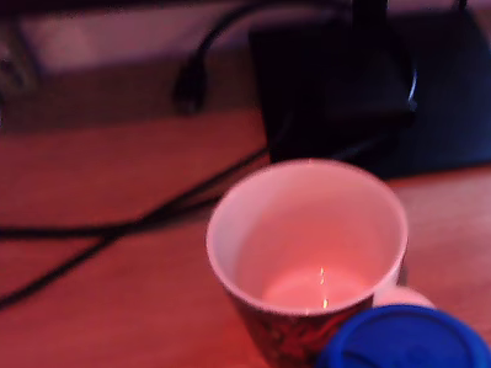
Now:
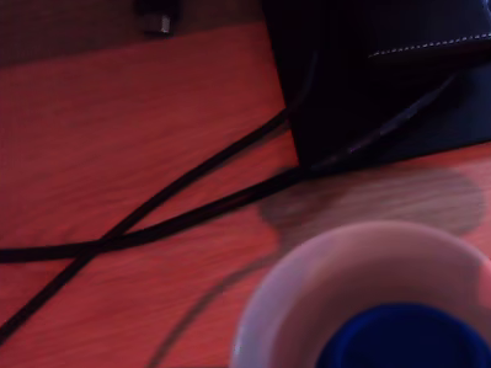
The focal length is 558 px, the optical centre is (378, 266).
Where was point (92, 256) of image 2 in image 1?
[118, 237]
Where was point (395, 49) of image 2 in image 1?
[342, 109]
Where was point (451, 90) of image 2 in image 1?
[384, 144]
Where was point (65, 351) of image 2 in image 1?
[88, 294]
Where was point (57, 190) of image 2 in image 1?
[100, 197]
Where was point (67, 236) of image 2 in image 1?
[102, 225]
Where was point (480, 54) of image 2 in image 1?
[400, 116]
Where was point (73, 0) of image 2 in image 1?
[131, 94]
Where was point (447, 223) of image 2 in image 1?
hidden
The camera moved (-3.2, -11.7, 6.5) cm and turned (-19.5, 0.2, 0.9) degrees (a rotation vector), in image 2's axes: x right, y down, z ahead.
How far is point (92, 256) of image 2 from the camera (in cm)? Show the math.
Match in image 1: (118, 237)
Lens distortion: small
Corrected for the turn = (118, 237) rotated by (19.5, -0.2, -0.9) degrees = (93, 40)
Parallax in y = 40 - 256 = -216 px
Pixels from centre = 40 - 266 = -226 px
Depth = (focal length * move down - pixels from centre * move ahead) / parallax = (558 * (-11.7) - (-226) * 6.5) / (-216) = (-6528.6 - (-1469)) / (-216) = -5059.6 / (-216) = 23.4 cm
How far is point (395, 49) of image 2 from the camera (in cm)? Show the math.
Match in image 1: (342, 109)
Lens distortion: small
Corrected for the turn = (342, 109) rotated by (19.5, -0.2, -0.9) degrees = (329, -127)
Parallax in y = -127 - 49 = -176 px
Pixels from centre = -127 - 266 = -393 px
Depth = (focal length * move down - pixels from centre * move ahead) / parallax = (558 * (-11.7) - (-393) * 6.5) / (-176) = (-6528.6 - (-2554.5)) / (-176) = -3974.1 / (-176) = 22.6 cm
